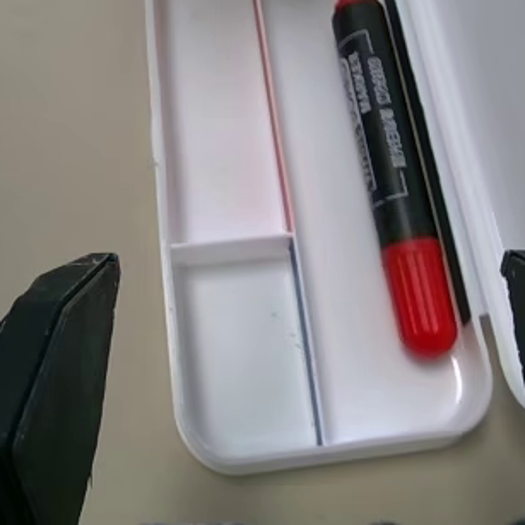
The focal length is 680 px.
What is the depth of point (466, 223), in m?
0.200
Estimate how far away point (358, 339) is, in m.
0.196
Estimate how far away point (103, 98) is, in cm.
23.0
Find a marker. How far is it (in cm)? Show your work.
Pixel: (412, 257)
Edge pixels: (364, 181), (421, 168)
Span in the image = √((421 − 364)² + (181 − 168)²) = 58 px
Physical span ≈ 1.8 cm
Distance from the camera = focal length × physical span ÷ span in the image = 680 × 1.8 ÷ 58 = 21.1 cm
